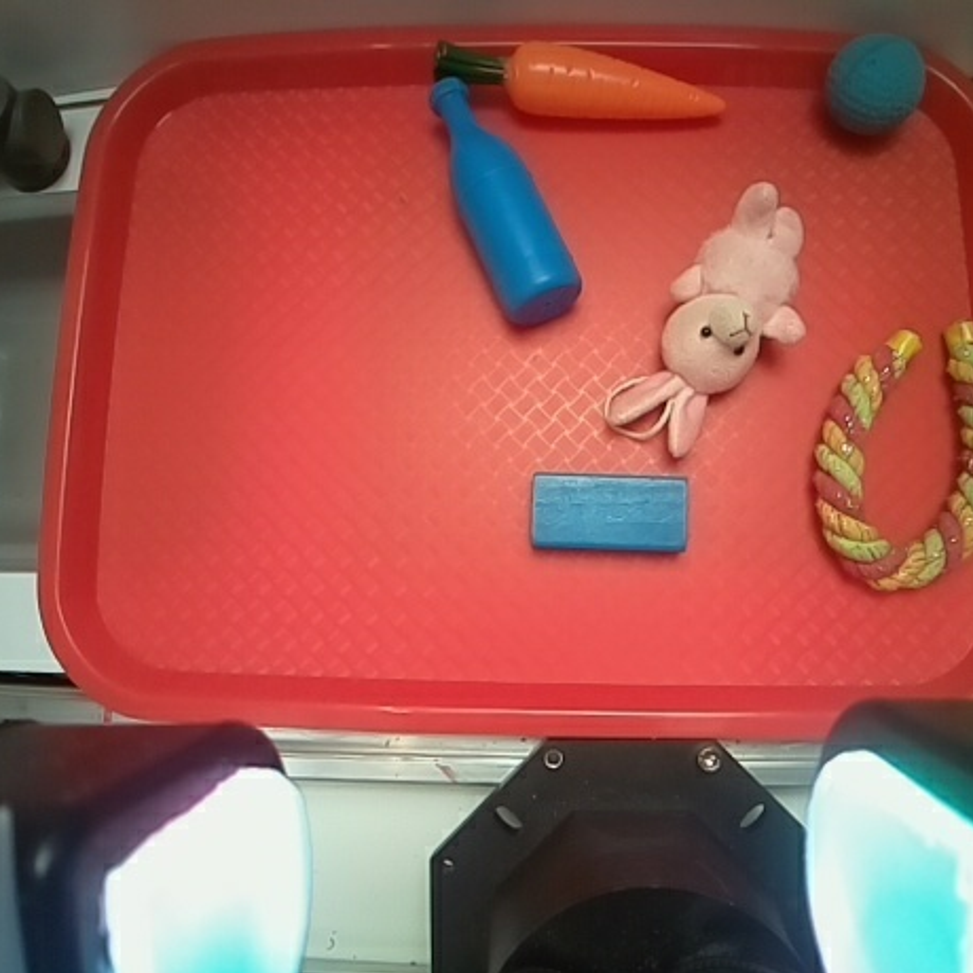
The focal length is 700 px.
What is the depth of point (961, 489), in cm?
27.9
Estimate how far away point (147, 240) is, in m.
0.314
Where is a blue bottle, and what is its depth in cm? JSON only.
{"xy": [510, 210], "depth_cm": 27.8}
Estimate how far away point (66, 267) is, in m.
0.299
